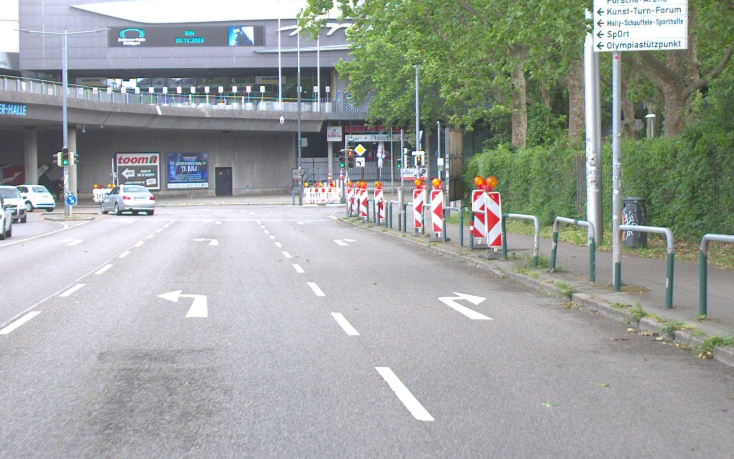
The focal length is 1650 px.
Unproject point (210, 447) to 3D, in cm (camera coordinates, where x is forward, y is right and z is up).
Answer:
(952, -90, -125)

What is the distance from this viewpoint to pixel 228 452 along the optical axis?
364 inches

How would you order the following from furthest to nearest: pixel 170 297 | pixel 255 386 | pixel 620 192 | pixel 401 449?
pixel 620 192 > pixel 170 297 > pixel 255 386 > pixel 401 449

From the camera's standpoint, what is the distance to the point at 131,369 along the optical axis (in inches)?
521

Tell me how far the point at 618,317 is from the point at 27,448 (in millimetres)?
11128

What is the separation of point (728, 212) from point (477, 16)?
2677cm

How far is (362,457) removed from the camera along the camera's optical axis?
9224 mm

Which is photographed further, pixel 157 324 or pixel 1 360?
pixel 157 324

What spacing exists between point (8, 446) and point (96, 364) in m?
4.22

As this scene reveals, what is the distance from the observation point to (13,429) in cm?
1008

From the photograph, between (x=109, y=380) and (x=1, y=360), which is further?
(x=1, y=360)

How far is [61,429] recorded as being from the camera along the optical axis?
10023 millimetres

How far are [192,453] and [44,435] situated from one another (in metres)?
1.14

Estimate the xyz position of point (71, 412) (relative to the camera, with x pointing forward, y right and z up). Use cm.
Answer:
(1074, -193, -119)

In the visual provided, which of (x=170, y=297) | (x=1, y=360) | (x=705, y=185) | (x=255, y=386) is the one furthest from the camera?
(x=705, y=185)

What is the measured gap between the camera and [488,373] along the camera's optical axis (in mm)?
13300

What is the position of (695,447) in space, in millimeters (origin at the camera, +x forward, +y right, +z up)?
(9681, 1929, -1268)

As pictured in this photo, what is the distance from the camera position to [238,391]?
39.1ft

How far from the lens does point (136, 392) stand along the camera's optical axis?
11.7 metres

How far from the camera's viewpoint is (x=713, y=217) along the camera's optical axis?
3101cm

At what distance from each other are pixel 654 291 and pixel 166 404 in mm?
11612

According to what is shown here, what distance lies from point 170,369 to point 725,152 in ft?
63.2

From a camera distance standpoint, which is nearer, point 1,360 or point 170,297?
point 1,360
